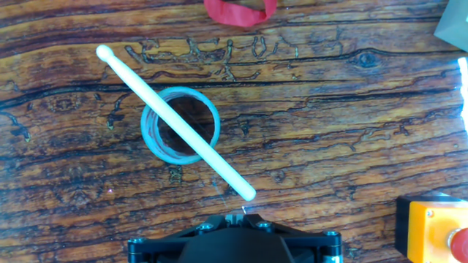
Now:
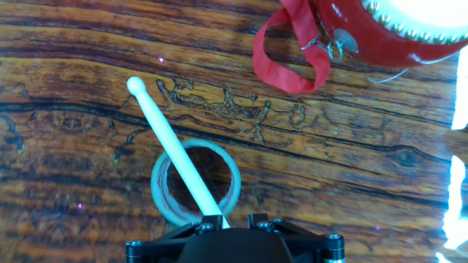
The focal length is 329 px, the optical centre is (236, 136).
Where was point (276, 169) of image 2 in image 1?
[252, 99]
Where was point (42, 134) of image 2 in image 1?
[41, 120]
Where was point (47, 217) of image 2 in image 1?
[67, 189]
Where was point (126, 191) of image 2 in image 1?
[128, 151]
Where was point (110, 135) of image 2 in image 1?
[99, 106]
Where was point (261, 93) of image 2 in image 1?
[221, 34]
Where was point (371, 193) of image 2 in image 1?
[341, 99]
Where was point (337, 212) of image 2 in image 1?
[315, 124]
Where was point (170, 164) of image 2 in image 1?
[158, 118]
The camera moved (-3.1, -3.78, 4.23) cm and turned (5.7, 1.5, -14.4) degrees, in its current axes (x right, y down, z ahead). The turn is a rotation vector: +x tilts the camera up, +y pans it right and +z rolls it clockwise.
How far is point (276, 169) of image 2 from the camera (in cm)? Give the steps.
Same point in image 1: (252, 99)
Lens distortion: small
Corrected for the turn = (252, 99) rotated by (-5.7, -1.5, 14.4) degrees = (248, 136)
Shift in y = 136 - 169 = -33 px
Pixels from centre = 136 - 136 = 0 px
Depth = (focal length · move down - pixels from centre · move ahead) / shift = (329 · (-3.78) - 0 · 4.23) / (-33) = (-1243.62 - 0) / (-33) = -1243.62 / (-33) = 37.7 cm
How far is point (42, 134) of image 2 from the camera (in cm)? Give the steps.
Same point in image 1: (41, 120)
Lens distortion: small
Corrected for the turn = (41, 120) rotated by (-5.7, -1.5, 14.4) degrees = (37, 103)
Shift in y = 103 - 134 = -31 px
Pixels from centre = 103 - 136 = -33 px
Depth = (focal length · move down - pixels from centre · move ahead) / shift = (329 · (-3.78) - (-33) · 4.23) / (-31) = (-1243.62 - (-139.59)) / (-31) = -1104.03 / (-31) = 35.6 cm
